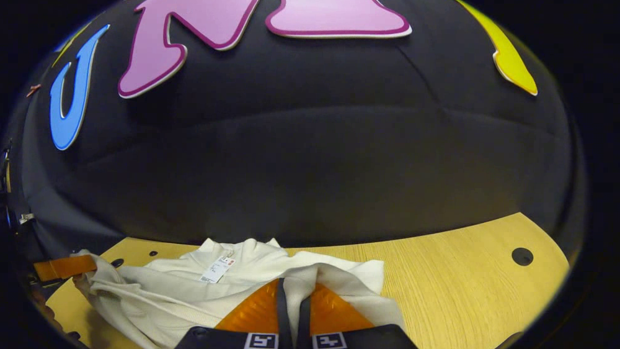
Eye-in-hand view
Estimate depth: the surface at (199, 228). (in centimetres) -> 30.7 cm.
From this vantage point, how far off is the surface at (205, 277) in centimetres? -> 24.4 cm.
Does the surface at (233, 283) sit beyond the 40 cm mark from the camera? (yes/no) -> No.
Calculate the distance from the surface at (199, 228) to the surface at (323, 185). (in centimetres) -> 24.2 cm.
Checking: how far is the surface at (323, 185) from my camera right now in centimetres? -> 25.1 cm.
How far is the surface at (448, 199) located from the surface at (145, 84) in centimetres? -> 45.6 cm.
Report the depth value at the surface at (328, 195). (in centimetres) -> 25.8 cm.
Find which of the surface at (448, 199) and the surface at (145, 84) lies farther from the camera. -> The surface at (448, 199).
